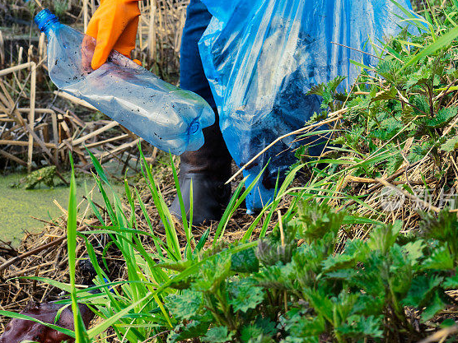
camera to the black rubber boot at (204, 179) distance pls From where the picture was taken, the black rubber boot at (204, 179) is about 134.9 centimeters away.
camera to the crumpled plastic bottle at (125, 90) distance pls From where the picture was taken, the crumpled plastic bottle at (125, 90) is about 127.9 centimeters away.
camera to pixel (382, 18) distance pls From where the picture was taken, pixel (382, 18) is about 122.1 centimeters away.
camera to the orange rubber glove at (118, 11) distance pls From where the picture was taken, the orange rubber glove at (118, 11) is about 125.3 centimeters away.
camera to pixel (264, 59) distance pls From where the picture was taken, pixel (264, 59) is about 120.7 centimeters away.
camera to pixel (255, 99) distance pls From where the picture was taken, pixel (255, 99) is about 120.5 centimeters away.
